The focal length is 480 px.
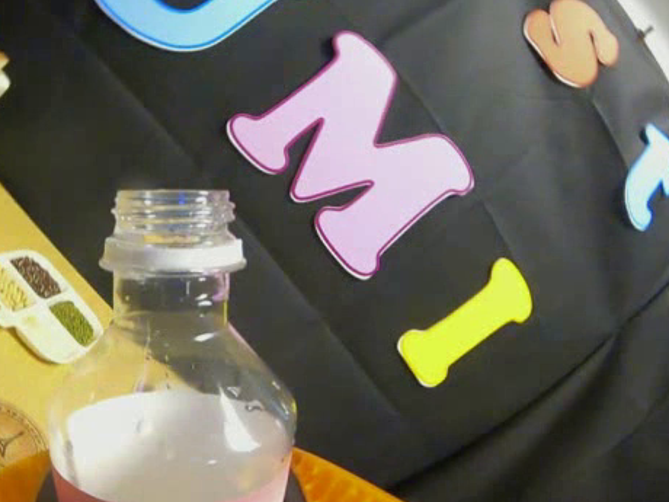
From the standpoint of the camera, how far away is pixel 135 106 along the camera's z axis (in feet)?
2.086

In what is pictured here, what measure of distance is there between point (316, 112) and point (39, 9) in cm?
49.0

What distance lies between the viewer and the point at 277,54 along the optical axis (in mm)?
674

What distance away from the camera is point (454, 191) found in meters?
0.793

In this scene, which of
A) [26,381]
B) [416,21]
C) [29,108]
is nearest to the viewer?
[26,381]

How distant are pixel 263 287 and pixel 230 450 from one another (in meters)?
0.653

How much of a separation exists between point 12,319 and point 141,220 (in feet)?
1.242

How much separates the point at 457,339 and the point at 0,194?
811 mm

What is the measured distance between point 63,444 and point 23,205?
2.243 ft

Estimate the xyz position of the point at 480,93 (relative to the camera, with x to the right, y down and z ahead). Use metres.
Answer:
(0.276, -0.306, 0.778)

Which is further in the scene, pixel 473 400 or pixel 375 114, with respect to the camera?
pixel 473 400

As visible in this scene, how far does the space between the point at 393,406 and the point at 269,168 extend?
53.7cm

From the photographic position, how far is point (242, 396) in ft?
0.322

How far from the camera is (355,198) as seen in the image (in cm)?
74.8

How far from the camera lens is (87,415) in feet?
0.281

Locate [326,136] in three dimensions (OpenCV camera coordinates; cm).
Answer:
(-0.6, -20.0, 71.6)

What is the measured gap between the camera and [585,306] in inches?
36.76

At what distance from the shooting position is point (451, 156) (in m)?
0.778

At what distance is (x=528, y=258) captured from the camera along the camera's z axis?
864 millimetres

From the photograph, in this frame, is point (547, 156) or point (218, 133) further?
point (547, 156)

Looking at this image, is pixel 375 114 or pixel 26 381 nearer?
pixel 26 381

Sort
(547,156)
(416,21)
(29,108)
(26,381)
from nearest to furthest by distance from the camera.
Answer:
(26,381), (29,108), (416,21), (547,156)

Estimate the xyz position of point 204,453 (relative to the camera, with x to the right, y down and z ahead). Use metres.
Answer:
(-0.024, 0.048, 0.088)
